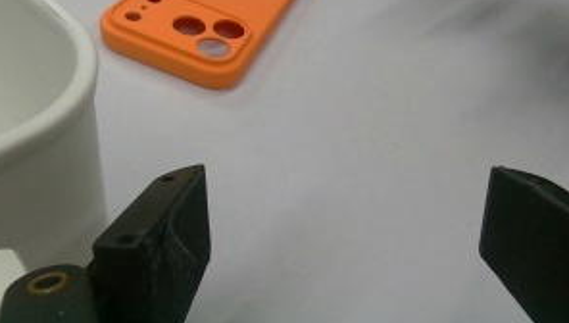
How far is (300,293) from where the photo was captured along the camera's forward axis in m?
0.157

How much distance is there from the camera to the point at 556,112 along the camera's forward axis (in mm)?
270

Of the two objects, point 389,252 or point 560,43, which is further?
point 560,43

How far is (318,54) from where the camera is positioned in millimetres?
255

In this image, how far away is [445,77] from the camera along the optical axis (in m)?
0.268

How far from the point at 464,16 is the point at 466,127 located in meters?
0.131

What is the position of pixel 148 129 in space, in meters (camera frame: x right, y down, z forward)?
(-0.061, -0.014, 0.193)

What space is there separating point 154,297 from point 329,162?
141mm

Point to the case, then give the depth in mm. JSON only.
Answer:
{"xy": [210, 10], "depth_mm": 237}

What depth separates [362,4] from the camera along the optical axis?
12.03 inches

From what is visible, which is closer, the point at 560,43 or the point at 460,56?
the point at 460,56

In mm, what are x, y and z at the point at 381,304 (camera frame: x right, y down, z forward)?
(39, 57, 160)

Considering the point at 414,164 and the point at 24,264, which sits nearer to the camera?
the point at 24,264

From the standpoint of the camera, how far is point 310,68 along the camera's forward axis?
0.246 metres

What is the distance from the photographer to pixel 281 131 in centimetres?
20.8

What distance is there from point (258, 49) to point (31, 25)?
16.3 centimetres

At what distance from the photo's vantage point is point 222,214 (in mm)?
172

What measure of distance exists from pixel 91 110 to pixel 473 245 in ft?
0.567
